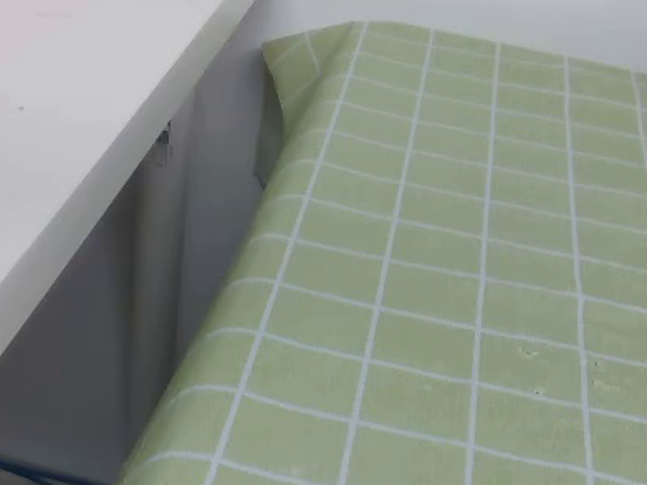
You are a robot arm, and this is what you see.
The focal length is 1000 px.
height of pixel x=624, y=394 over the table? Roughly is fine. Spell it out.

Zero millimetres.

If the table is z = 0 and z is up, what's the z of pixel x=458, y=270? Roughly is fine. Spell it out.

Zero millimetres.

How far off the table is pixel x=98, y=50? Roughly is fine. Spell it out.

Twenty-four millimetres.

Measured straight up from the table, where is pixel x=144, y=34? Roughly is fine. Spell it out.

Twenty-three millimetres.

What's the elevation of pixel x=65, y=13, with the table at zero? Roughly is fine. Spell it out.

Twenty-five millimetres.

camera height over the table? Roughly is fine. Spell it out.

Two hundred seventy-two millimetres.

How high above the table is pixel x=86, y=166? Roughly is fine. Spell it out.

Twenty-four millimetres.

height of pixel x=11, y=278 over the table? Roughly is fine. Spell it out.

Twenty millimetres.

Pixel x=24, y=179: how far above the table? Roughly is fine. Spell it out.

Twenty-four millimetres.

